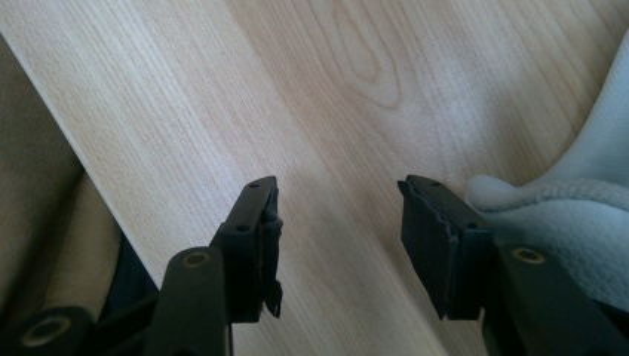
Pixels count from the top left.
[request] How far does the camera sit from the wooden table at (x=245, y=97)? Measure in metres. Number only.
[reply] 0.126
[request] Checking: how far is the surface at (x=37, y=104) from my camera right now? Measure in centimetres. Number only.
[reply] 14.4
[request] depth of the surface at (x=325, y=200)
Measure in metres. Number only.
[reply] 0.127
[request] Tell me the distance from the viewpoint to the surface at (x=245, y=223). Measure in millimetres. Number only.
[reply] 73
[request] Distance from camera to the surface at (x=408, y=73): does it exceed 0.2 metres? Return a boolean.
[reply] false
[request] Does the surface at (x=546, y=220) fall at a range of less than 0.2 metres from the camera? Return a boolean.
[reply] true
